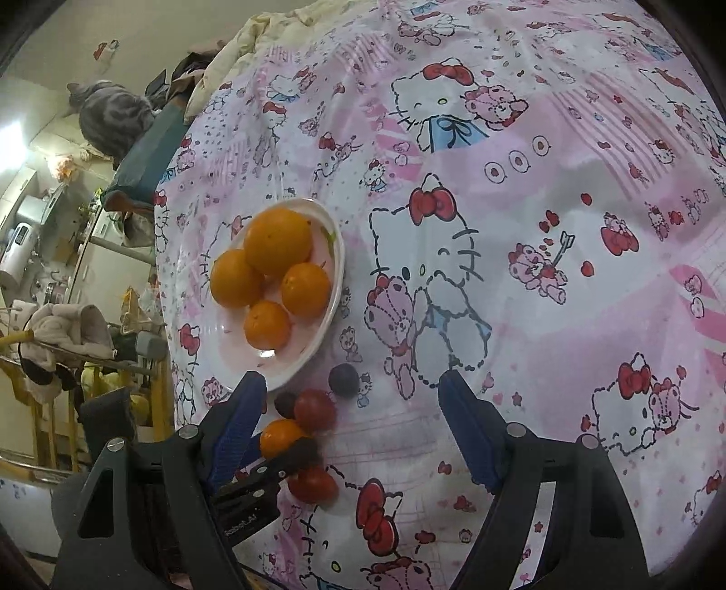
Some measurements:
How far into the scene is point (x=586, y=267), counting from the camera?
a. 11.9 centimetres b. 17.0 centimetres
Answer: a.
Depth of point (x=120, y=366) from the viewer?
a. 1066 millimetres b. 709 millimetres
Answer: a.
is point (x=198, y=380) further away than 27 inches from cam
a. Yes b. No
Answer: b.
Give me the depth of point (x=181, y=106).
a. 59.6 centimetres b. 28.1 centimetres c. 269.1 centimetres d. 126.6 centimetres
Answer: a.
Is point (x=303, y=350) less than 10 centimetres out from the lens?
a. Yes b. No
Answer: b.
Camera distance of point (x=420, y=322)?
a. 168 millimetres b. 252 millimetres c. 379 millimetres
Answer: a.
